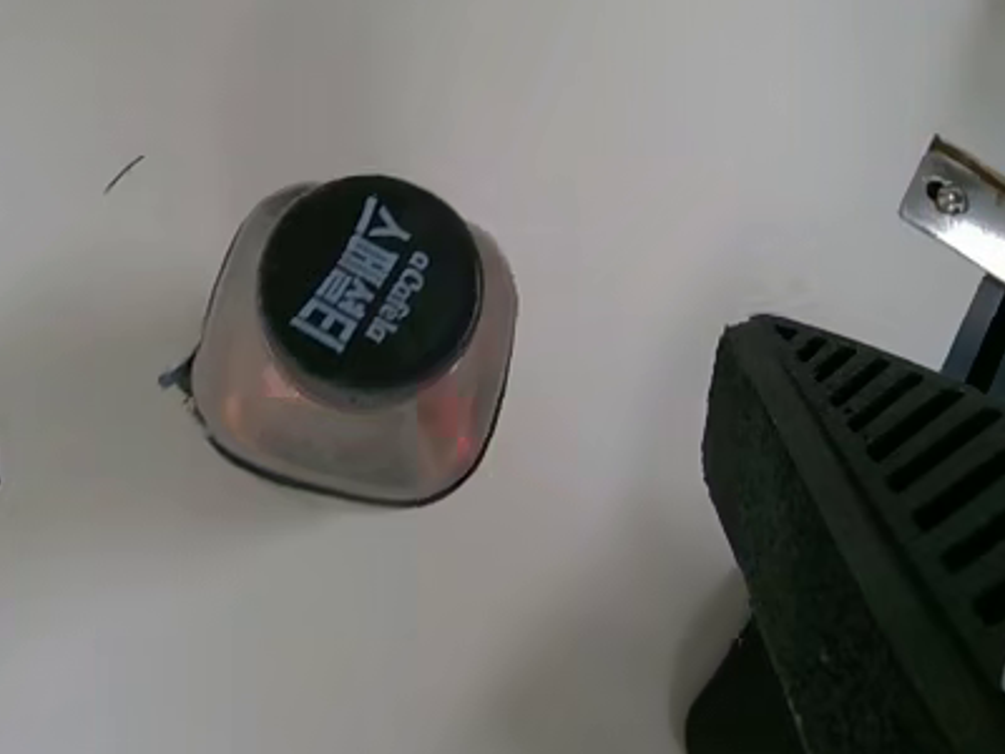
The bottle is how far from the camera? Roughly is fine. Tell me briefly. -> Seen from the camera, the bottle lies at a depth of 6 in.
Would a 0.84 in slot accommodate the black cap widthwise? Answer yes or no. -> No.
